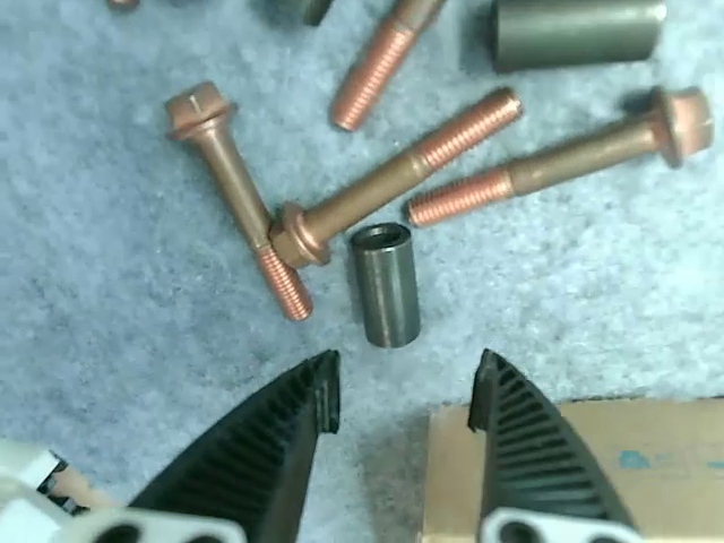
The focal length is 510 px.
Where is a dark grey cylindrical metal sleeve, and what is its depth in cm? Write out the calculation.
Pixel: (385, 283)
Edges: (379, 225), (391, 347)
Apparent span = √((391 − 379)² + (347 − 225)²) = 123 px
Actual span ≈ 3.7 cm
Depth = focal length × actual span ÷ apparent span = 510 × 3.7 ÷ 123 = 15.3 cm
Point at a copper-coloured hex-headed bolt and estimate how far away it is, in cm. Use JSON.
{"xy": [396, 177], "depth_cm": 13.5}
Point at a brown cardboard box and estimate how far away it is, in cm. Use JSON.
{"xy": [665, 489], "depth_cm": 13.9}
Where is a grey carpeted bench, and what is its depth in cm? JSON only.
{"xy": [135, 372], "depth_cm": 19.2}
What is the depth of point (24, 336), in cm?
18.9
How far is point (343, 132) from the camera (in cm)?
13.9
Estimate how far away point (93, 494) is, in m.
0.227
